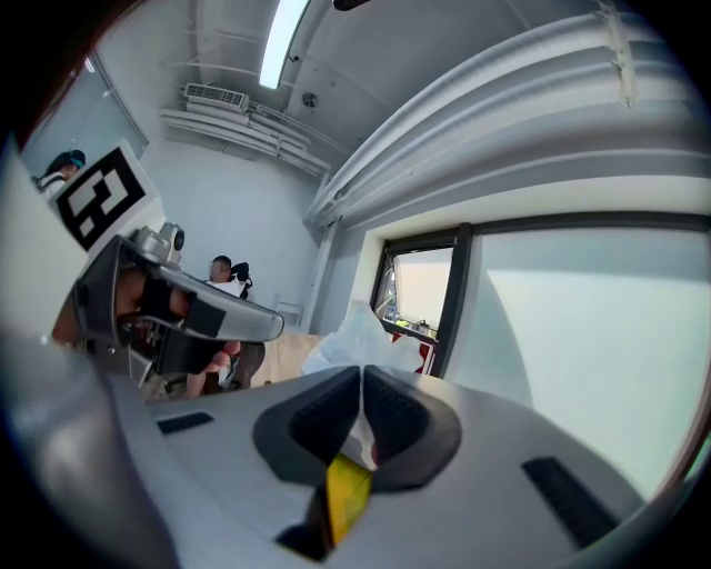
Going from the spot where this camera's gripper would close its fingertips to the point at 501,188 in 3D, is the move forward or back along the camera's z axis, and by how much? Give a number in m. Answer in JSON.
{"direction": "forward", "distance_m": 0.519}

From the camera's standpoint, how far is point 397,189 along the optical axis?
4.057 feet

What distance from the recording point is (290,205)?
7.408 feet

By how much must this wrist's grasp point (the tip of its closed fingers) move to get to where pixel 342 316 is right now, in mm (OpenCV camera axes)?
(-174, 296, 1582)

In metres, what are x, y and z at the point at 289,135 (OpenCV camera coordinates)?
(-0.951, -1.973, 1.712)

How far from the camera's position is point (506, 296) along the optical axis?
796 millimetres

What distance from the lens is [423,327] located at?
146.3cm

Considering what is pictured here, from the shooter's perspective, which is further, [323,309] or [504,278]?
[323,309]

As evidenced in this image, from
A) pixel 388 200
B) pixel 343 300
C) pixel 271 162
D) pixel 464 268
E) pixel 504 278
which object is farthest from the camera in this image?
pixel 271 162

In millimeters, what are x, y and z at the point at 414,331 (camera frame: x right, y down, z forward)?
(434, 395, 1268)

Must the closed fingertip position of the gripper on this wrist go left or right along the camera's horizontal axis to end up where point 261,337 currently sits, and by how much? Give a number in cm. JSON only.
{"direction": "left", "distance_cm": 7.1}

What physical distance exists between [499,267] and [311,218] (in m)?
2.17

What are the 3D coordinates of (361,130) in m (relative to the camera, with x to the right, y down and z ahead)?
(0.016, -2.052, 1.806)

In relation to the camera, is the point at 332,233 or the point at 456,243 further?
the point at 332,233

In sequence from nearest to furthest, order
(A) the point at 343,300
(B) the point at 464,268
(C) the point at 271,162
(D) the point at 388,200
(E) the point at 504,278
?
1. (E) the point at 504,278
2. (B) the point at 464,268
3. (D) the point at 388,200
4. (A) the point at 343,300
5. (C) the point at 271,162

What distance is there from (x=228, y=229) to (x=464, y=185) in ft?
8.66

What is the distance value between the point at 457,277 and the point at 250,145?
9.541 ft

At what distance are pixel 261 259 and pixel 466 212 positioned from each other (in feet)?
7.81

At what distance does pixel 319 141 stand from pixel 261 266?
79.03 inches

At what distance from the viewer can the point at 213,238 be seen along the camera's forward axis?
1.78 meters

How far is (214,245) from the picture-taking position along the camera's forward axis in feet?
5.89

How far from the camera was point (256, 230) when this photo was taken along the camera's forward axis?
2060 mm

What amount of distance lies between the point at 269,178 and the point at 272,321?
2.80 m

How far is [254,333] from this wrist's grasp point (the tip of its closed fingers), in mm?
74

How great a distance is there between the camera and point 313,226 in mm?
2456

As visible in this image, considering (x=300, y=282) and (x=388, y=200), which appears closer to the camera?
(x=388, y=200)

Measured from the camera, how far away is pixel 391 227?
4.781ft
